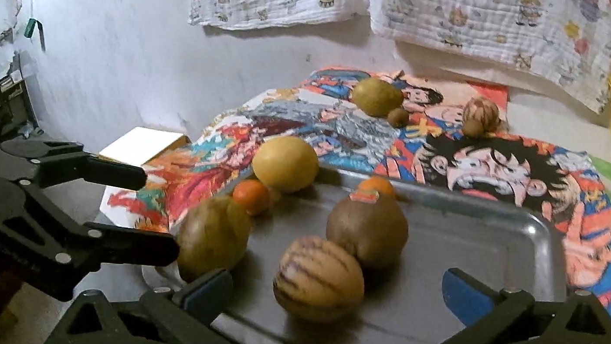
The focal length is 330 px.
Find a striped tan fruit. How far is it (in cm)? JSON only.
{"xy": [317, 284], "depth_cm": 16.8}
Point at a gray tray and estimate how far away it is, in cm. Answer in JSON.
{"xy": [504, 245], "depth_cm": 24.2}
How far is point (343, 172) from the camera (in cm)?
32.2
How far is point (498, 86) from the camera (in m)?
0.508
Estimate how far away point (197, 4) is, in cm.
68.7
